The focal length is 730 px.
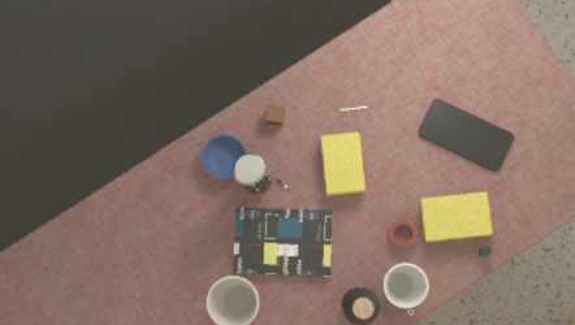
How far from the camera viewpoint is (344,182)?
1274 mm

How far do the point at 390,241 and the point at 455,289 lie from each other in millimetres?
141

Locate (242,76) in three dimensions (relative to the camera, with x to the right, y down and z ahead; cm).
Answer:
(-11.6, -22.5, 192.8)

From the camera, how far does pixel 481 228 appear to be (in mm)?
1248

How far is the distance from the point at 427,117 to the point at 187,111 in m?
0.799

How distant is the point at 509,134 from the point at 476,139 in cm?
5.8

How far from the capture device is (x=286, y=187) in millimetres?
1311

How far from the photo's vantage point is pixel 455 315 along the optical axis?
1.995 metres

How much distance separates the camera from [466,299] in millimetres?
2000

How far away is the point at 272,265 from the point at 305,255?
60 mm

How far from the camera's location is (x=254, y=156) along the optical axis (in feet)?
3.902

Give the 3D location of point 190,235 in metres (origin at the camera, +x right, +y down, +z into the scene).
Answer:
(-0.173, 0.131, 1.310)

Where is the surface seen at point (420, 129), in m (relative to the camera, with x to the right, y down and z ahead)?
(0.237, -0.059, 1.306)

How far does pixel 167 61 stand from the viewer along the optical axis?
5.132ft

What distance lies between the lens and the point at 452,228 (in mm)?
1251

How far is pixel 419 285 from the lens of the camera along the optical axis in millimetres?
1217
